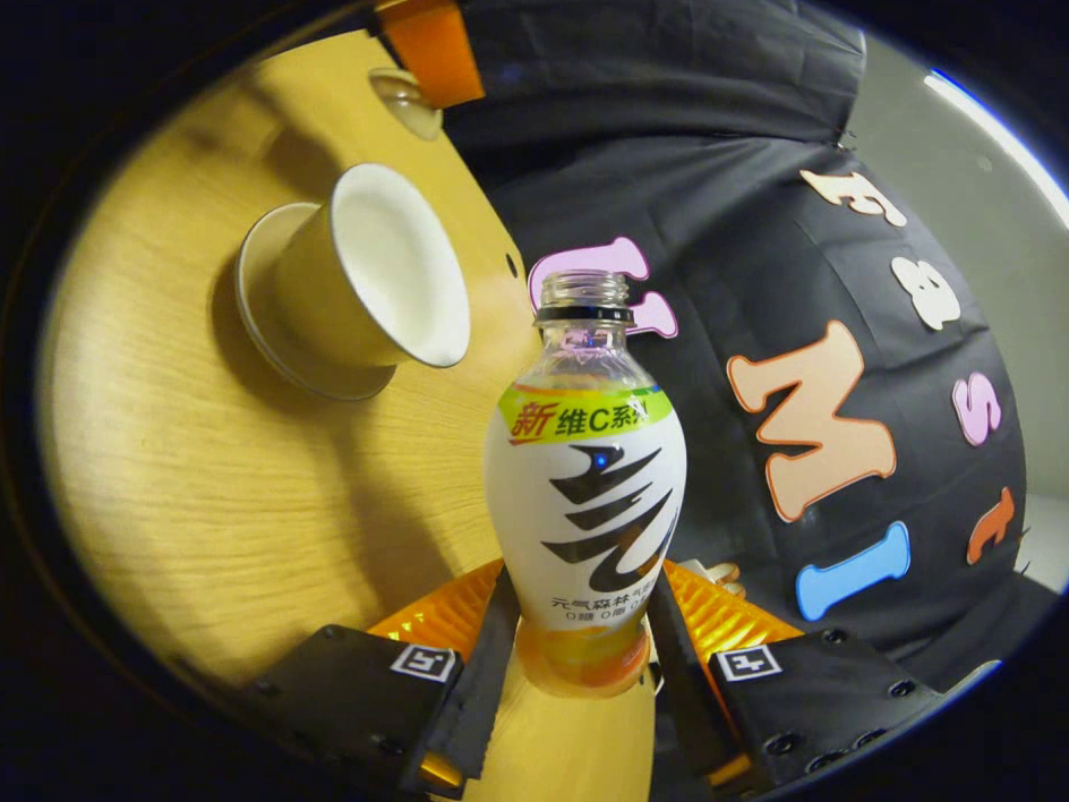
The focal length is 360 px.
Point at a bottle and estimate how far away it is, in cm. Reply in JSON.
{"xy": [582, 435], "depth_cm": 7.6}
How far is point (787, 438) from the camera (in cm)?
49.1
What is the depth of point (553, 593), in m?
0.088
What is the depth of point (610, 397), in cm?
8.1
